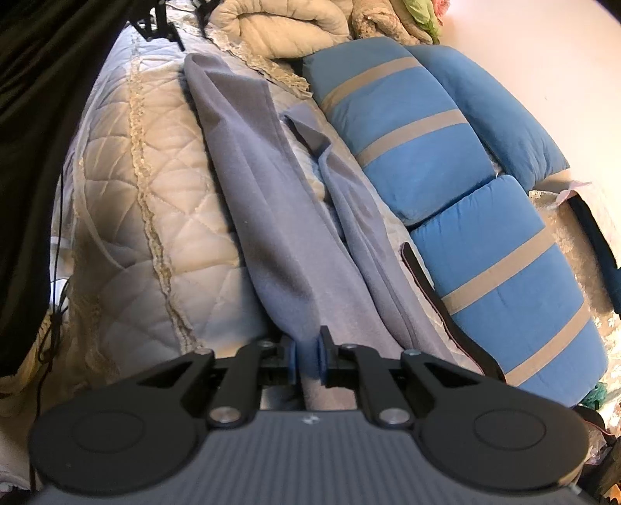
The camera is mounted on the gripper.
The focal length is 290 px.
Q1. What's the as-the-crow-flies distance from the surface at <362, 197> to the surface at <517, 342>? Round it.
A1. The distance from the surface at <362, 197> to the surface at <517, 342> is 17 inches.

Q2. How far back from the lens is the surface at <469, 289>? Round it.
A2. Seen from the camera, the surface at <469, 289> lies at a depth of 21 inches.

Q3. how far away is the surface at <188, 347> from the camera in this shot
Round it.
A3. In camera coordinates, the surface at <188, 347> has a depth of 6 inches.

